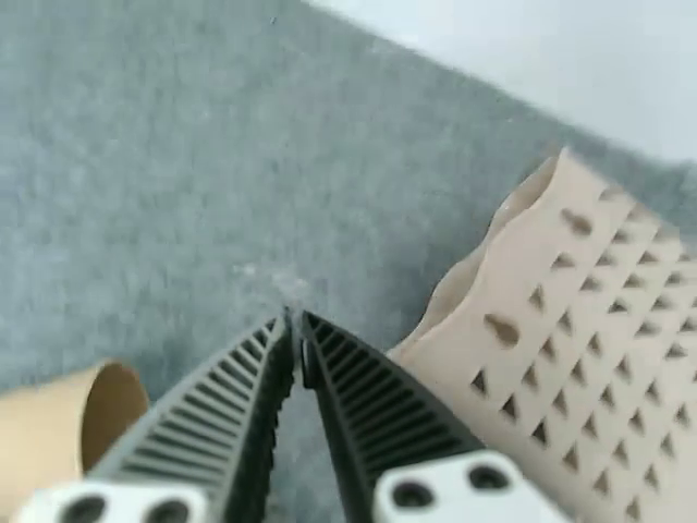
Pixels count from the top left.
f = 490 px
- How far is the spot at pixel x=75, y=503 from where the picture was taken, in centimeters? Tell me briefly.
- 7 cm, roughly.
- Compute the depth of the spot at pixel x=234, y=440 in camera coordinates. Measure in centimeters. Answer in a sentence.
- The camera is 9 cm from the spot at pixel x=234, y=440.
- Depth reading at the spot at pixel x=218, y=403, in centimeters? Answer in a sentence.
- That's 9 cm.
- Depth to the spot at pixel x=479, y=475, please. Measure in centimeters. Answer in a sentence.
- Its depth is about 8 cm.
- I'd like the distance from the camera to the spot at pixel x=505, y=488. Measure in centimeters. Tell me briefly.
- About 8 cm.
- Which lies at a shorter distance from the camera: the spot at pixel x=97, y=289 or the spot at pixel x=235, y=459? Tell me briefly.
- Looks like the spot at pixel x=235, y=459.
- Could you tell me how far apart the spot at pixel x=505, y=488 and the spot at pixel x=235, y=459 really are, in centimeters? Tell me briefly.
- Straight line: 4 cm.
